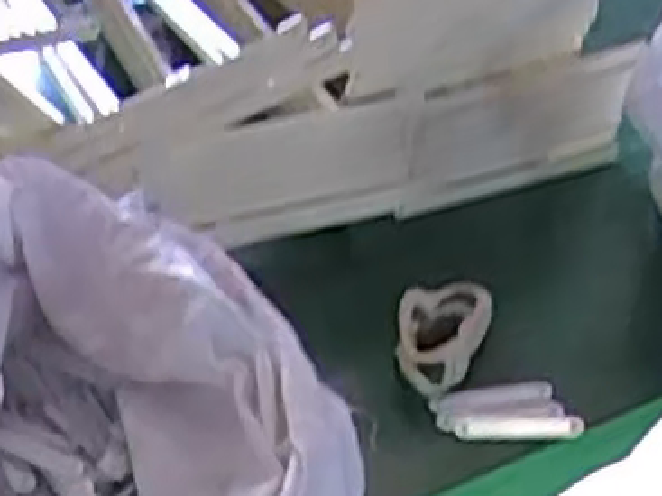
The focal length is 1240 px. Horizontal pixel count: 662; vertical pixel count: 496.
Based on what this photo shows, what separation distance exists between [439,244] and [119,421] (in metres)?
0.424

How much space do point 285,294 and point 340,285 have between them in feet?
0.176

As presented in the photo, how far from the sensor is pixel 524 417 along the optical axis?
34.95 inches

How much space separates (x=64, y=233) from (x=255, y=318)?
0.173m

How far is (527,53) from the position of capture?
109.2 cm

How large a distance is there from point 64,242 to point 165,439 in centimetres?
16.3

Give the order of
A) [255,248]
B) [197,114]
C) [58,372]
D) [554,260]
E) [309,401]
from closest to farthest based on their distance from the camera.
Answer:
[309,401] < [58,372] < [197,114] < [255,248] < [554,260]

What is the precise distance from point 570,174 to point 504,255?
0.097 metres

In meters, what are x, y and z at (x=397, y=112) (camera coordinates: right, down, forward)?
(0.056, -0.113, 1.059)

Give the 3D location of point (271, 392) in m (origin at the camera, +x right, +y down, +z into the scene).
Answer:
(-0.037, 0.090, 0.773)

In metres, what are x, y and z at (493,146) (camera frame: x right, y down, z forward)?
(0.145, -0.090, 1.130)

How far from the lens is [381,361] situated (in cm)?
98.1

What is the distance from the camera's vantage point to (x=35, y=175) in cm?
87.6

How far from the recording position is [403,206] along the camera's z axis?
3.696 ft

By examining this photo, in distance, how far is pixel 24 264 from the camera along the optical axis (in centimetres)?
87.0

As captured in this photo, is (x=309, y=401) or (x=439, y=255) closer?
(x=309, y=401)

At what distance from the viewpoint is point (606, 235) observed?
1.227 meters

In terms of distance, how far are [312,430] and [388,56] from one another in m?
0.371

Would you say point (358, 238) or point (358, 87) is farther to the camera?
point (358, 238)

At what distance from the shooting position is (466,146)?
1.117 metres

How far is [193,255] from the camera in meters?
0.832

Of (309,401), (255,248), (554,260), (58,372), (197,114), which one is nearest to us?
(309,401)

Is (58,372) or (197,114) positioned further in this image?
(197,114)
